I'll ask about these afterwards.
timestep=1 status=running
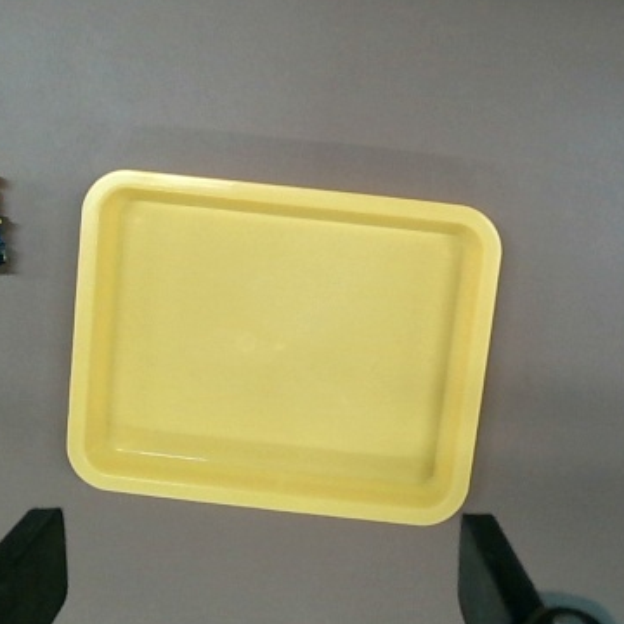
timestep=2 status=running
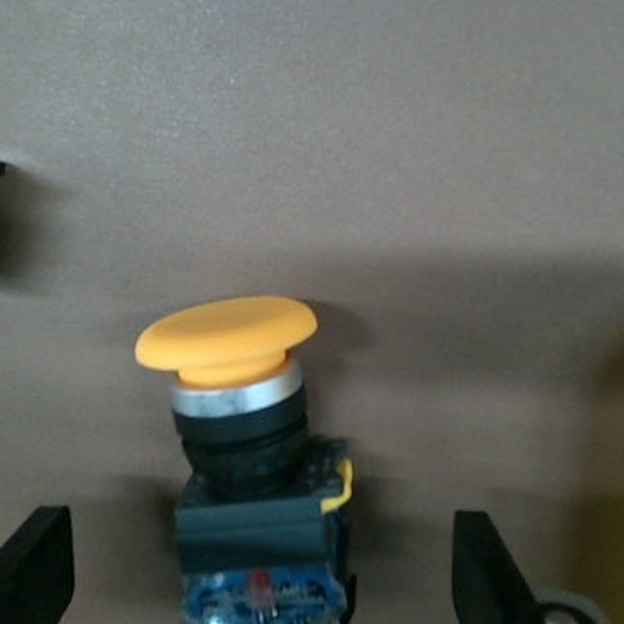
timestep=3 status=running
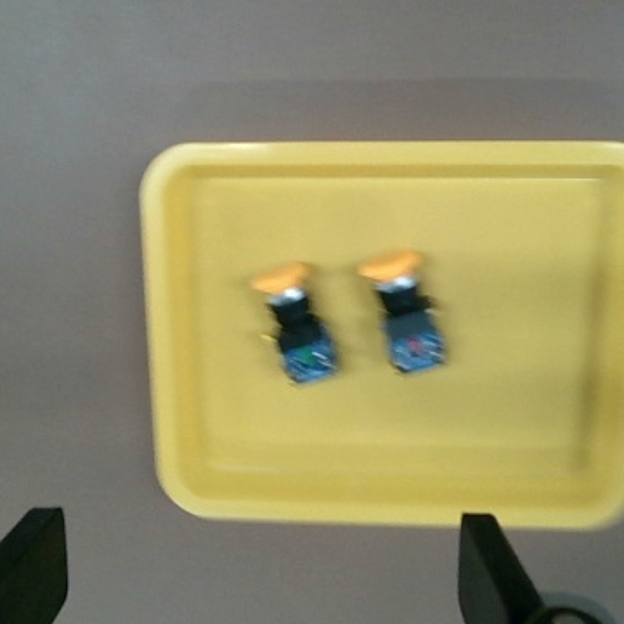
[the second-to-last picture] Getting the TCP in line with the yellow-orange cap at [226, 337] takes 0.01 m to the left and 0.05 m up.
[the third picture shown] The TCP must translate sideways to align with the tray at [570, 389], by 0.19 m to the right.
